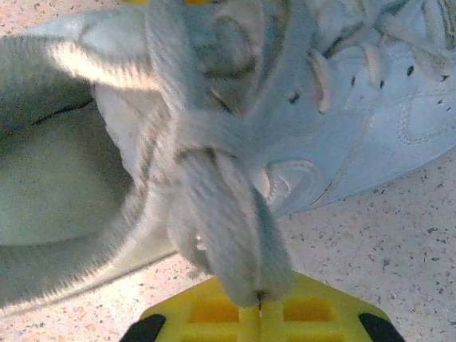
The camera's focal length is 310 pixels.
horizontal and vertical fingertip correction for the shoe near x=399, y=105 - 51 mm right, then 41 mm up
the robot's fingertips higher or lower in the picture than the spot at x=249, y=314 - higher
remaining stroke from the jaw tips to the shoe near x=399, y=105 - 45 mm
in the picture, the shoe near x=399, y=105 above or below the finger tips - above
